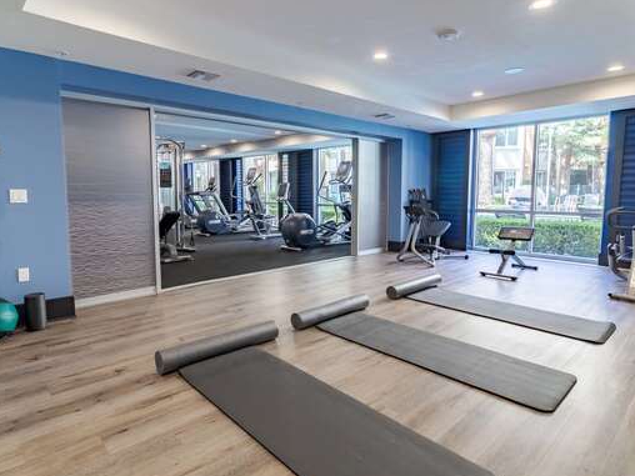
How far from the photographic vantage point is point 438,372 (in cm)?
272

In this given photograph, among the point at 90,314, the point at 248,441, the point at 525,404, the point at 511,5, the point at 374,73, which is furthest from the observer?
the point at 374,73

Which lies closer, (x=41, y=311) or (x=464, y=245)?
(x=41, y=311)

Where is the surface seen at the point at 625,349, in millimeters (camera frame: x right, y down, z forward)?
(2375, 858, 3172)

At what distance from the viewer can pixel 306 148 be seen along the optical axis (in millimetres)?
10789

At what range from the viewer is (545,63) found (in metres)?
4.71

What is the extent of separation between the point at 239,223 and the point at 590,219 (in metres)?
8.25

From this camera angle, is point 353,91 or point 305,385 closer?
point 305,385

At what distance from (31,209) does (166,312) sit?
5.11ft

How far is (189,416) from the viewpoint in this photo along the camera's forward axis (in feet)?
7.09

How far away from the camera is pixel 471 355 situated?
3.01m

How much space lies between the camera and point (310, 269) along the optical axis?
250 inches

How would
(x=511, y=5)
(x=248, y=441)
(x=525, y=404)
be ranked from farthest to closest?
(x=511, y=5) → (x=525, y=404) → (x=248, y=441)

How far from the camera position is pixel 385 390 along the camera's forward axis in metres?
2.49

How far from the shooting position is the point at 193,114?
4.85m

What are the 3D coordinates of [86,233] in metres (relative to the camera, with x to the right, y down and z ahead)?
(-2.45, -0.05, 4.12)

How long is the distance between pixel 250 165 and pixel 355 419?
12222 millimetres

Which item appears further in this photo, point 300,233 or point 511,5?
point 300,233

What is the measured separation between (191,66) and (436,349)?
3.37 m

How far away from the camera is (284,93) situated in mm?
4864

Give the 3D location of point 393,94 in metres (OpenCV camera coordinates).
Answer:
(1.08, -2.06, 5.73)

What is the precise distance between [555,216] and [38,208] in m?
7.68

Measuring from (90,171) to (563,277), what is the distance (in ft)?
20.2
